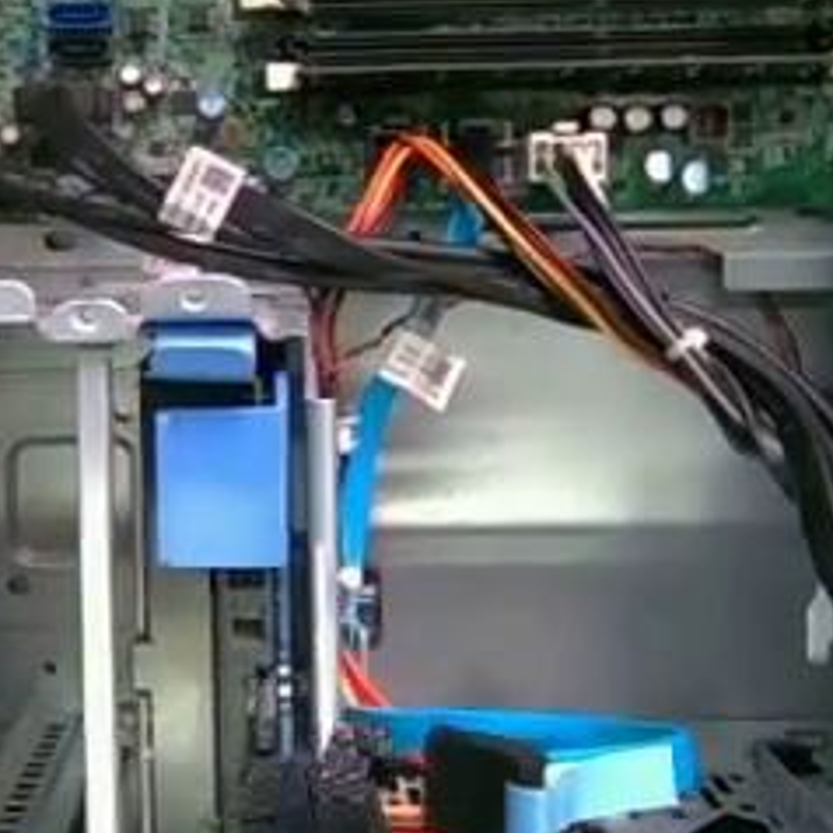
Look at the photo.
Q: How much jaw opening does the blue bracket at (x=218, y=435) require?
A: 2.3 centimetres
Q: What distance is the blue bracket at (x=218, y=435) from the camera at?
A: 22.6 centimetres
